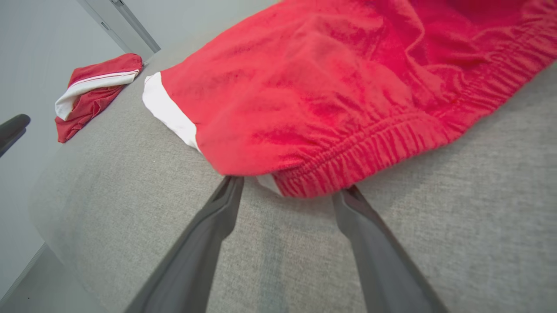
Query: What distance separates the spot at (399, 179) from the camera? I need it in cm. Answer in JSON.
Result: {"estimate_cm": 10.3}
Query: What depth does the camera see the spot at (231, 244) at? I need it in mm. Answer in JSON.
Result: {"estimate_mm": 126}
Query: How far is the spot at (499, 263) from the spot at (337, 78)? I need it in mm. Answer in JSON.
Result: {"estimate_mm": 95}
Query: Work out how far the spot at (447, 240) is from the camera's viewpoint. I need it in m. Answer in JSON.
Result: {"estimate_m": 0.084}
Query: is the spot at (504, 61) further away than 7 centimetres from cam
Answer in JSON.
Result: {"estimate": true}
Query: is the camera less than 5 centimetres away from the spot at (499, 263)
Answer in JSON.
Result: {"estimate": false}
